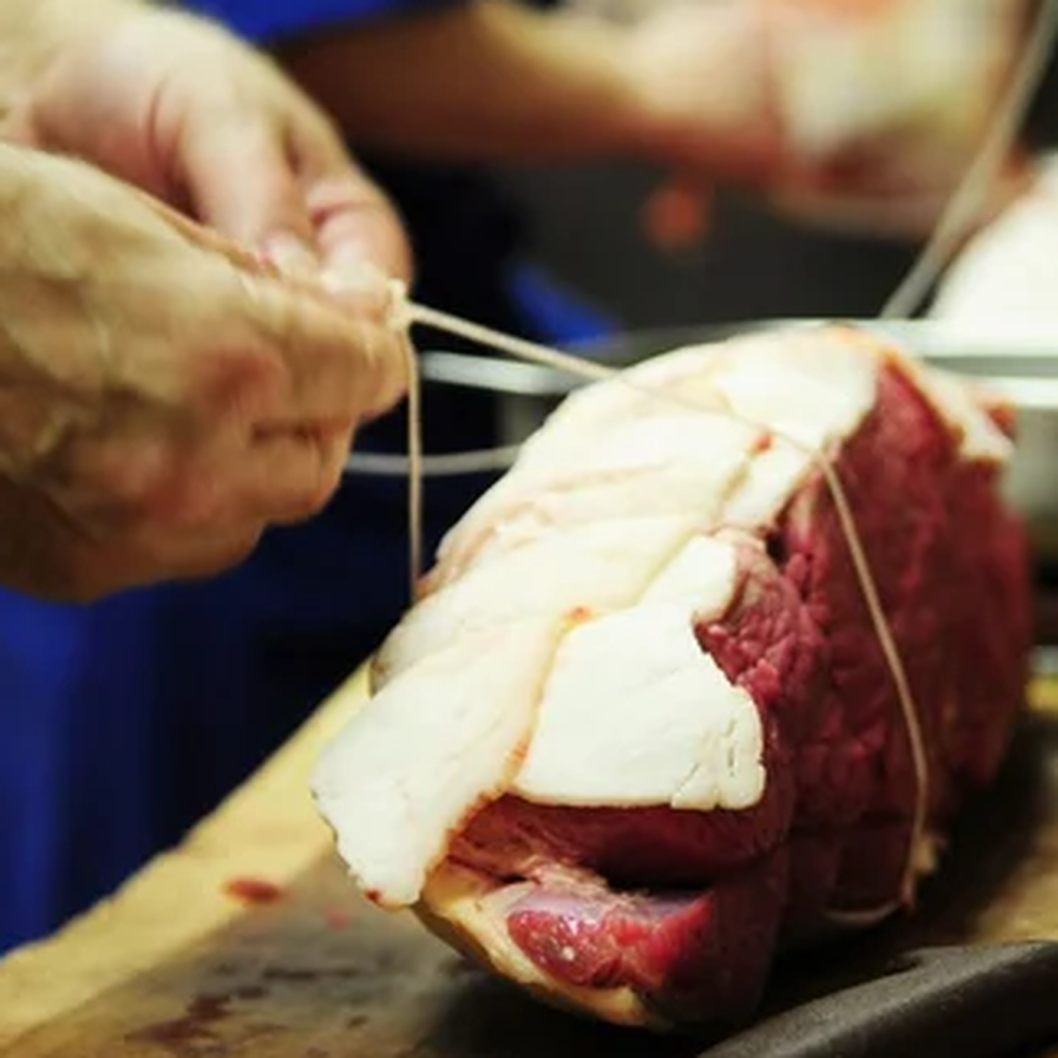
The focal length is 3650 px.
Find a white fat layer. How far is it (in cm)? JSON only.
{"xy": [614, 571], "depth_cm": 99.3}
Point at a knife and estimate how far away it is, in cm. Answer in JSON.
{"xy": [879, 1049], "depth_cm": 87.7}
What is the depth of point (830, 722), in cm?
102.0
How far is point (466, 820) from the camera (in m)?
0.940
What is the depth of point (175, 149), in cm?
112.5
